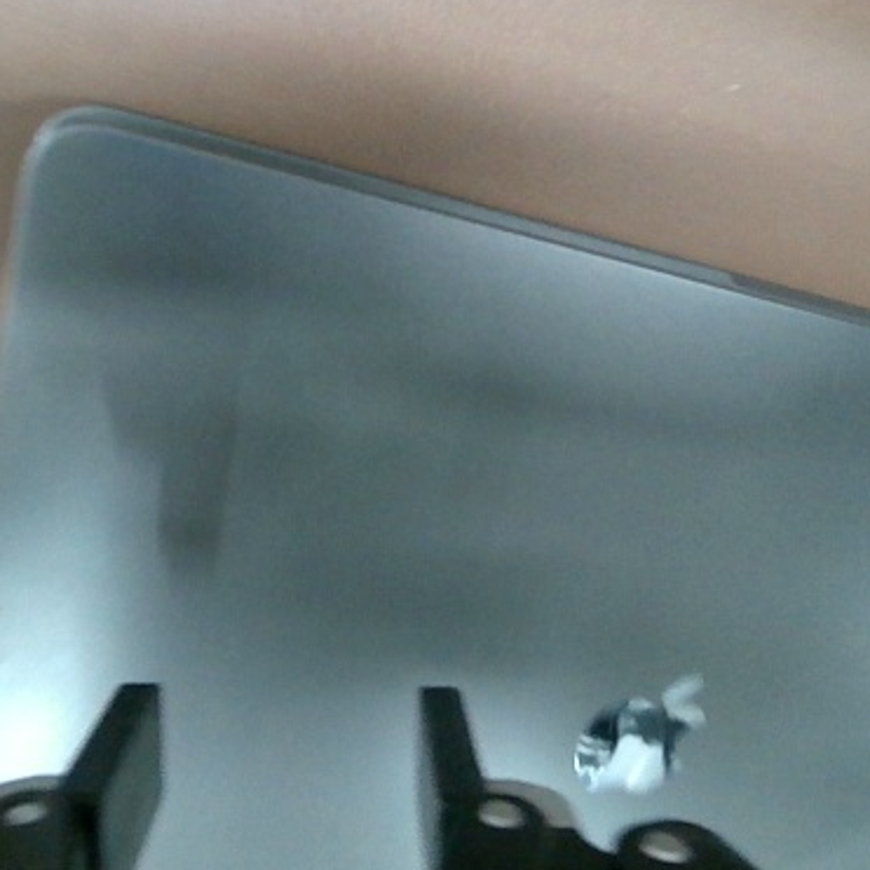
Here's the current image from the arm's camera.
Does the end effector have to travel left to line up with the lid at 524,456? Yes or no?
no
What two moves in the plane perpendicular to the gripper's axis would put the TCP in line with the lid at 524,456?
0.046 metres to the right, then 0.048 metres up
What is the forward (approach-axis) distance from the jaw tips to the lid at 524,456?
approximately 0.023 metres
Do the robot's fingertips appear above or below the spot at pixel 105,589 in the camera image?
below
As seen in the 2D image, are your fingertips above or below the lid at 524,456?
below
